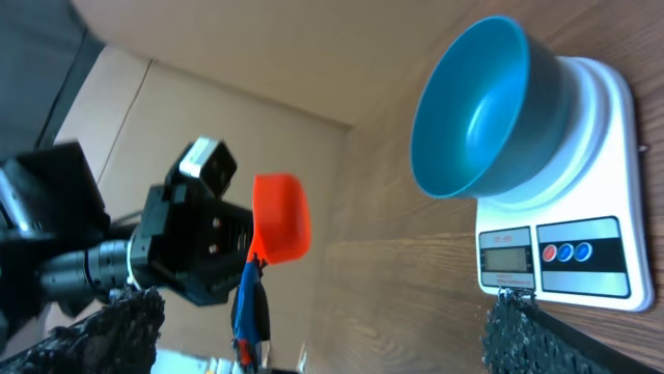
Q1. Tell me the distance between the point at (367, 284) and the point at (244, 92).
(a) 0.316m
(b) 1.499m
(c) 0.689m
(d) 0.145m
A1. c

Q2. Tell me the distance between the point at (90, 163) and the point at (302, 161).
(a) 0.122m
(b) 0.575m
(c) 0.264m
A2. b

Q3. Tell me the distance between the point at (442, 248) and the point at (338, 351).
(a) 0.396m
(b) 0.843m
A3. a

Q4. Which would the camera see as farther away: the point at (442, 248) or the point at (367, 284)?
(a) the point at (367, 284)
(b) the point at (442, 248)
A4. a

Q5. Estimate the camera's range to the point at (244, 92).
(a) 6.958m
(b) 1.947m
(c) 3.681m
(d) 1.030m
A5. d

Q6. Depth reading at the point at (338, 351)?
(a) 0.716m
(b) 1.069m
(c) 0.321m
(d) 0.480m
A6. a

